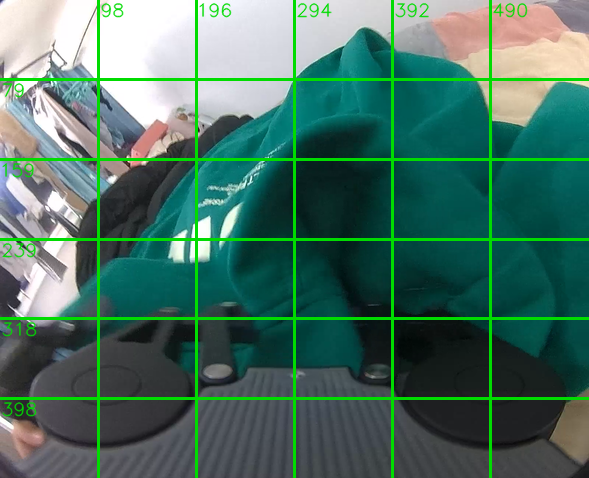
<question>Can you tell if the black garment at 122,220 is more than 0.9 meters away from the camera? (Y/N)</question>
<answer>N.</answer>
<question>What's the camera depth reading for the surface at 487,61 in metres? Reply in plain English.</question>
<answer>Measured from the camera, the surface at 487,61 is 0.23 meters away.</answer>
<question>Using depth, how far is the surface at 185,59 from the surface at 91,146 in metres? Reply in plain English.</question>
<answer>The distance separating the surface at 185,59 and the surface at 91,146 is roughly 0.84 meters.</answer>
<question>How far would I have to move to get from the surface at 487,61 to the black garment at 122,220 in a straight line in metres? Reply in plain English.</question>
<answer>A straight line from the surface at 487,61 to the black garment at 122,220 would be 0.85 meters long.</answer>
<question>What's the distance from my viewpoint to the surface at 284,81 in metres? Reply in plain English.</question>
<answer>The surface at 284,81 lies at roughly 1.50 meters from the camera.</answer>
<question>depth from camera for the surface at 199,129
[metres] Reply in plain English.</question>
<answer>Judging by eye, the surface at 199,129 is 1.76 meters from the camera.</answer>
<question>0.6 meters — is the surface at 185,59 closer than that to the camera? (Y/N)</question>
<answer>N.</answer>
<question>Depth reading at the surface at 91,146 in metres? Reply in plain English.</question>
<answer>The scene depth at the surface at 91,146 is 1.26 meters.</answer>
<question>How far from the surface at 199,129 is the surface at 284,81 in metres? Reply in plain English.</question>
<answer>The distance of the surface at 284,81 from the surface at 199,129 is about 0.70 meters.</answer>
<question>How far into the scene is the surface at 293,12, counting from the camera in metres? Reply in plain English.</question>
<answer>From where the picture was taken, the surface at 293,12 is about 1.13 meters away.</answer>
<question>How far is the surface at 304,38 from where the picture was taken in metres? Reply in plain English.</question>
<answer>In this image, the depth of the surface at 304,38 is roughly 1.24 meters.</answer>
